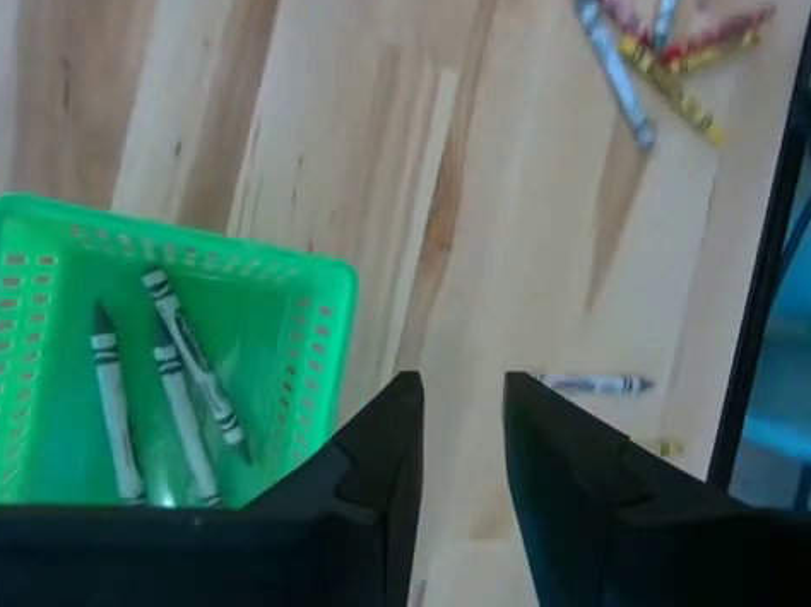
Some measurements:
- For the fingers to point straight at the yellow crayon near x=637, y=52, how much horizontal and vertical travel is needed? Tell me briefly.
- 10.9 cm right and 8.2 cm up, then it's aligned.
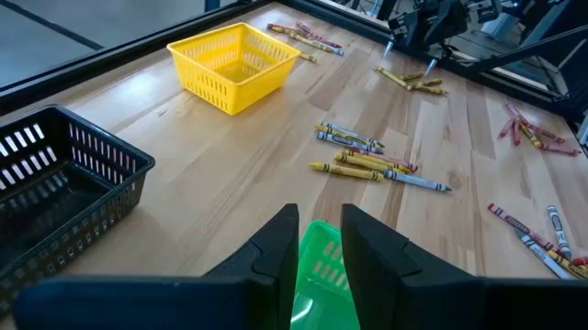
- For the fingers to point straight at the yellow plastic bin near x=233, y=62, how much horizontal and vertical travel is needed? Tell me briefly.
- 11.0 cm left and 5.1 cm up, then it's aligned.
